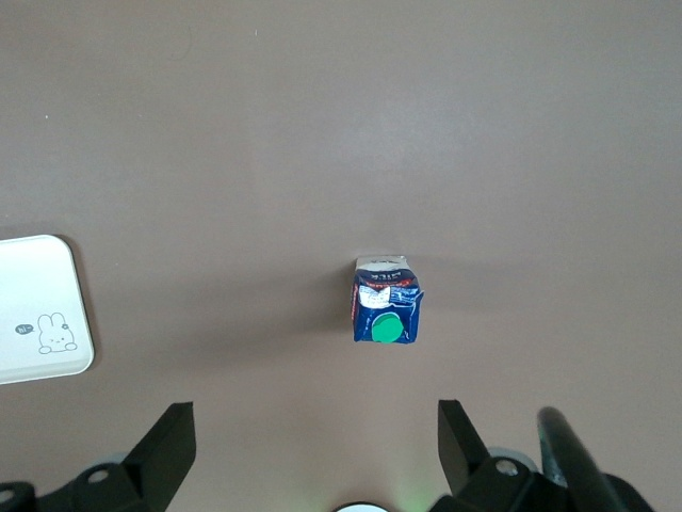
Question: How far does the camera sit from point [290, 453]?
Answer: About 68.1 cm.

Question: Say how far point [113, 235] is from point [581, 96].
Answer: About 72.0 cm.

Question: how far away is point [113, 235] from the camera in this shot
Answer: About 61.9 cm.

Question: does the camera sit more than 100 cm from point [626, 178]
Reply YES or NO.
Answer: NO.

Question: Checking: how far is point [233, 86] from my camera right now?
Answer: About 58.7 cm.

Question: Measure how far point [204, 88] and point [233, 86] are from each other.
Answer: About 4.3 cm.

Question: Judging from the image, how far is point [626, 178] from point [290, 453]?
Answer: About 68.0 cm.

